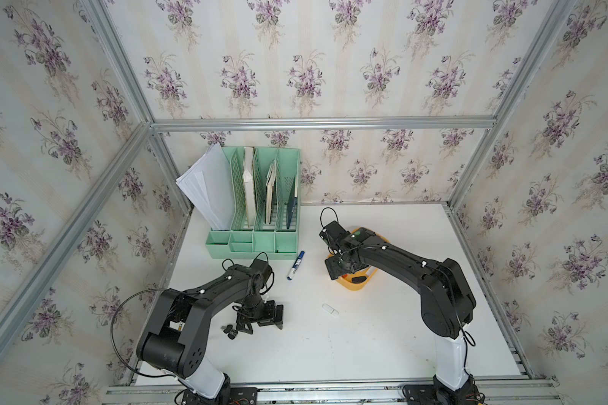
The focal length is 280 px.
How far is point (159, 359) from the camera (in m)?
0.45
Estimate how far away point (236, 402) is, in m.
0.74
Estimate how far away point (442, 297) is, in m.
0.51
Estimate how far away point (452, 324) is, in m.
0.51
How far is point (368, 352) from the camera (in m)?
0.84
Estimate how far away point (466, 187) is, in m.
1.19
